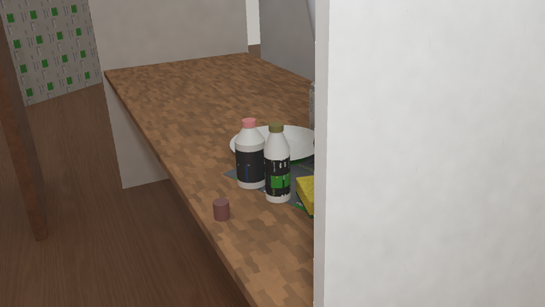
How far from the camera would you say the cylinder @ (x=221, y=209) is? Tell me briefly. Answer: Measured from the camera, the cylinder @ (x=221, y=209) is 0.89 m away.
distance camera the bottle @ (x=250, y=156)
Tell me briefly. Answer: The depth of the bottle @ (x=250, y=156) is 0.98 m.
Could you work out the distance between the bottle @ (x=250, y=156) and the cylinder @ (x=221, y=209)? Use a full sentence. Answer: distance from the bottle @ (x=250, y=156) to the cylinder @ (x=221, y=209) is roughly 0.15 m
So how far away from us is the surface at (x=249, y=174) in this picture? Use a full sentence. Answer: From the lens, the surface at (x=249, y=174) is about 1.00 m away.
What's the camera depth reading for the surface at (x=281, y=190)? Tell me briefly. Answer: The camera depth at the surface at (x=281, y=190) is 0.94 m.
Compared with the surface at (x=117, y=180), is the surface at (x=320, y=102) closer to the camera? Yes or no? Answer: Yes.
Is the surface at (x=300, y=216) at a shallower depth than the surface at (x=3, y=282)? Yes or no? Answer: Yes.
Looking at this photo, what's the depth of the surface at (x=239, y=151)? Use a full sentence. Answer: The z-distance from the camera to the surface at (x=239, y=151) is 0.98 m.
